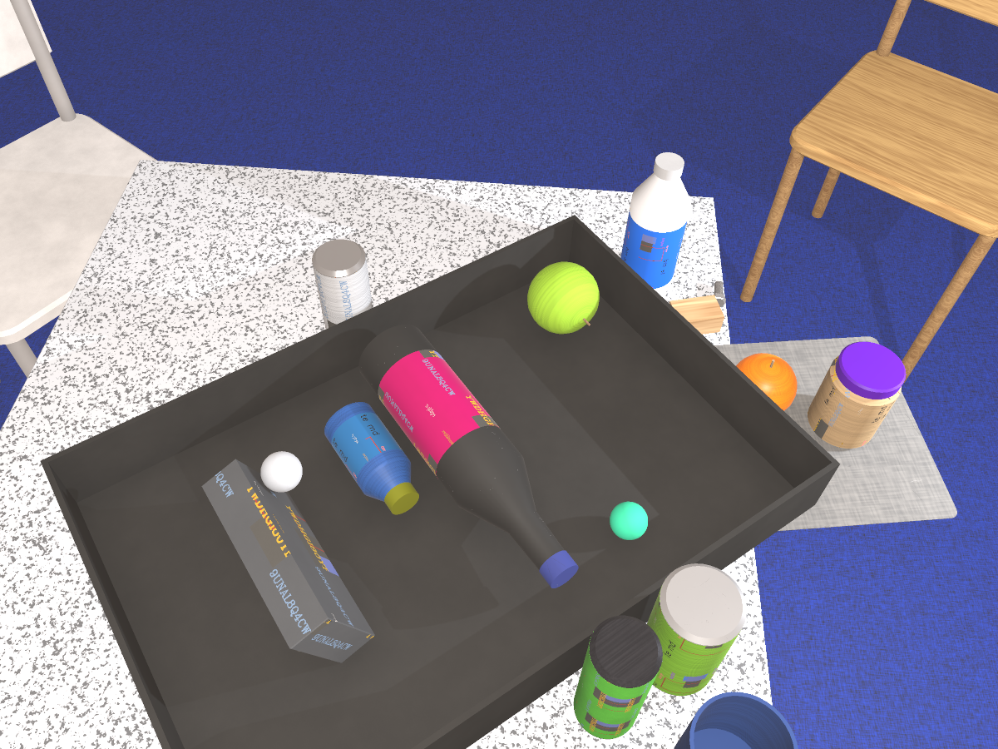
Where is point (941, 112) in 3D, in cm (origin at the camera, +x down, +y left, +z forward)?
(-52.8, -89.4, 176.5)

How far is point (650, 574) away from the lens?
80.4 cm

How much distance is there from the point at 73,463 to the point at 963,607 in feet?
4.974

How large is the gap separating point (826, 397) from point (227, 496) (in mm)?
575

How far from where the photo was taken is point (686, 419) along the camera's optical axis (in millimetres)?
913

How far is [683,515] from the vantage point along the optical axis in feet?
2.764

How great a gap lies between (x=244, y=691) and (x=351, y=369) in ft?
1.141

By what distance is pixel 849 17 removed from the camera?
285.2 centimetres

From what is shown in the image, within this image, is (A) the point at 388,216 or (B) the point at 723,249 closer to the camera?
(A) the point at 388,216

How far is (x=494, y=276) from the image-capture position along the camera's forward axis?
3.214ft

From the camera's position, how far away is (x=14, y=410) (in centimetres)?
90.5

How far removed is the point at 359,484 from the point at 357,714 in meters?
0.204

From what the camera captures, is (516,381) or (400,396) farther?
(516,381)

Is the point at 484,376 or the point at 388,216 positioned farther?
the point at 388,216

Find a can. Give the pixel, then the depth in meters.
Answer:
[616, 676], 0.615 meters

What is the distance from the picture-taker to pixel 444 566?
0.804 meters

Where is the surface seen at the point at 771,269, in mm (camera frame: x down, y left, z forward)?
(-256, -663, 2130)

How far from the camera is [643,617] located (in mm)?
757

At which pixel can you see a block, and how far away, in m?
(701, 313), 0.976 m
